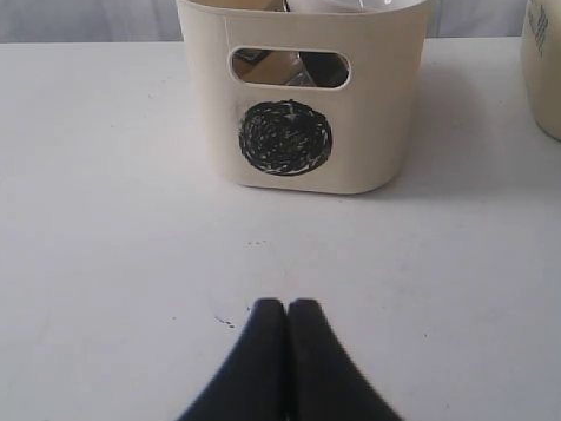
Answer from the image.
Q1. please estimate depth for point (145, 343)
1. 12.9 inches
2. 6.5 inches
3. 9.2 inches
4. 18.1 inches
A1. 1. 12.9 inches

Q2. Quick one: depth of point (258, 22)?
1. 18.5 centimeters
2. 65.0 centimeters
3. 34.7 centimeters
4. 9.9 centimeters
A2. 3. 34.7 centimeters

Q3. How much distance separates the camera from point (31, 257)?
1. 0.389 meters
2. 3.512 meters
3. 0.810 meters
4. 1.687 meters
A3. 1. 0.389 meters

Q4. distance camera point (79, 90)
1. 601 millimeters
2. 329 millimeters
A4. 1. 601 millimeters

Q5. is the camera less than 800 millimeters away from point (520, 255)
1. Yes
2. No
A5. 1. Yes

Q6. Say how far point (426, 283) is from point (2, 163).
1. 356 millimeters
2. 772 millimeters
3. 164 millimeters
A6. 1. 356 millimeters

